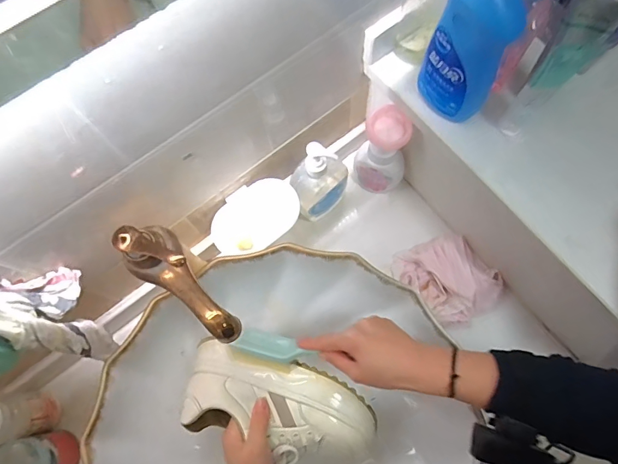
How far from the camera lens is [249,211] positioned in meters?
0.61

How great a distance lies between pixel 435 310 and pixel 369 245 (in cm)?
16.0

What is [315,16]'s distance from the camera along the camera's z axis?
1.488ft

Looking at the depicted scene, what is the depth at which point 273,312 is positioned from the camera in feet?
2.00

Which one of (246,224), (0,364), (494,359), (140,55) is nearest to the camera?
(140,55)

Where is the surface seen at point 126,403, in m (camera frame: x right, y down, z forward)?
(-0.222, 0.211, 0.526)

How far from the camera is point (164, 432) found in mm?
557

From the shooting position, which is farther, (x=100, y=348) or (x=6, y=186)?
(x=100, y=348)

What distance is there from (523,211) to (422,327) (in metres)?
0.19

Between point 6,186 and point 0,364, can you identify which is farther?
point 0,364

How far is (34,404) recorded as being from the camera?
23.85 inches

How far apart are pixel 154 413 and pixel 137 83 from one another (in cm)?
40.8

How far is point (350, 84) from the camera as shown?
2.000ft

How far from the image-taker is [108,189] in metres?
0.46

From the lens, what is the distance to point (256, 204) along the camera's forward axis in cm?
61.1

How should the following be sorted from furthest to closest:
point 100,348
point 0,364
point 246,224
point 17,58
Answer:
point 17,58
point 246,224
point 100,348
point 0,364

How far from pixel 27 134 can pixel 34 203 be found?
94mm

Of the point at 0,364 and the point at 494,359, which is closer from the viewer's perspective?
the point at 494,359

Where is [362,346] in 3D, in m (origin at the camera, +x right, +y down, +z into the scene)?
(0.059, 0.123, 0.437)

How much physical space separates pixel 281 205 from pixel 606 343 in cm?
52.8

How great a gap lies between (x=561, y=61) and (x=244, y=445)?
51.6 cm

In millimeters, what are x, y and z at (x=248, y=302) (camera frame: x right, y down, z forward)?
(-84, 101, 598)

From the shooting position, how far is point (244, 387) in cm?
50.2
